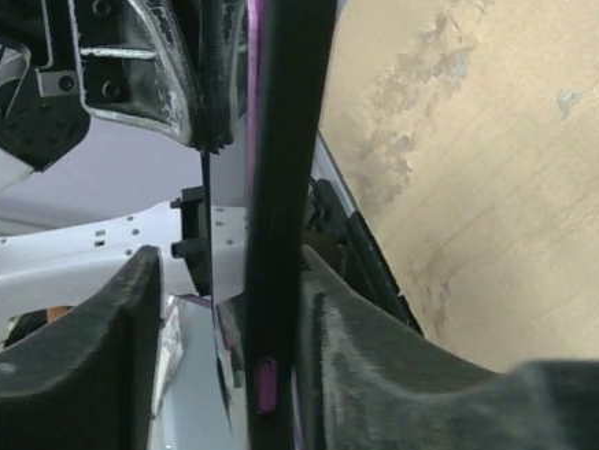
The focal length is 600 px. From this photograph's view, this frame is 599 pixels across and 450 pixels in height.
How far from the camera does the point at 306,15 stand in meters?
0.093

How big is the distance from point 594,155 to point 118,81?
0.254 metres

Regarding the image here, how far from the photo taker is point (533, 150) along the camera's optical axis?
0.371 metres

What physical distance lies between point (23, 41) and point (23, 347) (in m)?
0.252

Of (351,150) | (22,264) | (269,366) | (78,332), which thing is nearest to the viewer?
(78,332)

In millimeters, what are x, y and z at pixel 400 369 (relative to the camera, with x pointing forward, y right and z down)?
(76, 12, 18)

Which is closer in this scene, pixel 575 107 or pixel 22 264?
pixel 575 107

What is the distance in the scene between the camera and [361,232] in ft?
1.713

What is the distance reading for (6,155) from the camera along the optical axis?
338 mm

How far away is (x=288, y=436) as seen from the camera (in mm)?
131

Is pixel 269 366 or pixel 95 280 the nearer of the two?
pixel 269 366

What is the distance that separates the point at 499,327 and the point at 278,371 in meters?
0.277

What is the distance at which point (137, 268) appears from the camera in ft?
0.397

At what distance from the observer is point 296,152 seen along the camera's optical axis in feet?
0.347

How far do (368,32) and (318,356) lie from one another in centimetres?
52.9

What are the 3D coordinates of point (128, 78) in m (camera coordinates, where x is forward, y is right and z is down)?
(0.214, -0.064, -0.054)

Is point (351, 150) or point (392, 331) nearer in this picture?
point (392, 331)

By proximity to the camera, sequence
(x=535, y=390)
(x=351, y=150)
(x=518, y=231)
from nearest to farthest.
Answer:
(x=535, y=390) → (x=518, y=231) → (x=351, y=150)

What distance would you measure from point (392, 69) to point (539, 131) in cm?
18.8

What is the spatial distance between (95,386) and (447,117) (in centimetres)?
41.1

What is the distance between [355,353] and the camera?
8.4 centimetres

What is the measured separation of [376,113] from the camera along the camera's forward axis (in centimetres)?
54.3

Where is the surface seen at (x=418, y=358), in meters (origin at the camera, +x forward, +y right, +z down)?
(0.082, 0.015, 0.018)
